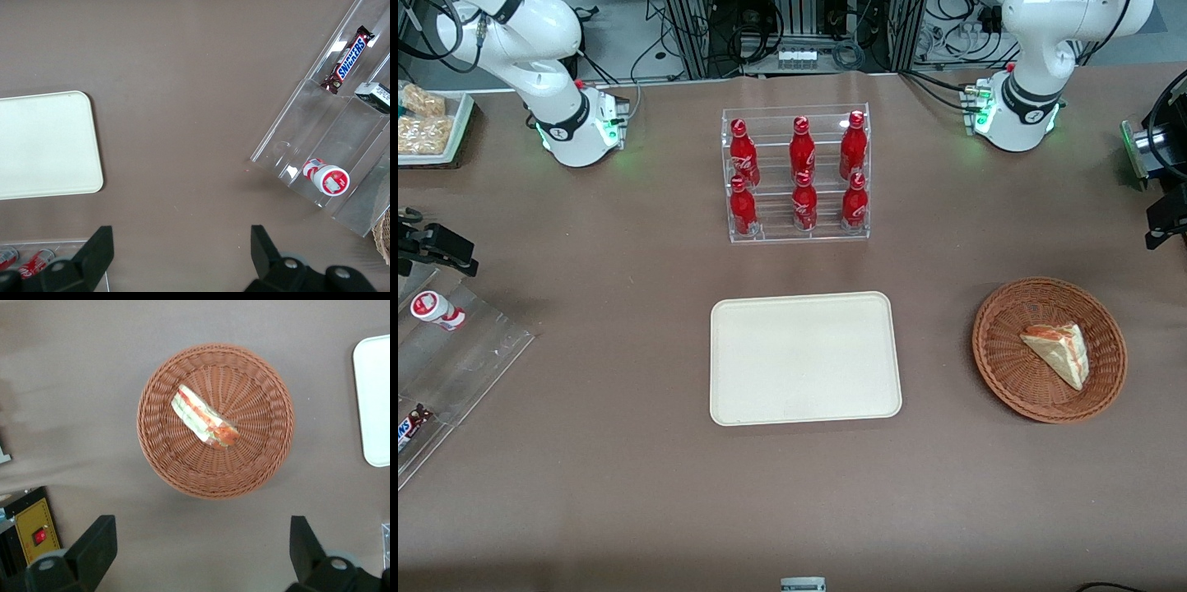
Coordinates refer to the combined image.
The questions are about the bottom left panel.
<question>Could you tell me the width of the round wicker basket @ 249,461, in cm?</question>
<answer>Approx. 28.9 cm.</answer>
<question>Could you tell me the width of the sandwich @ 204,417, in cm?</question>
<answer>Approx. 5.0 cm.</answer>
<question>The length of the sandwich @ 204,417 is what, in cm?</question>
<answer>Approx. 14.6 cm.</answer>
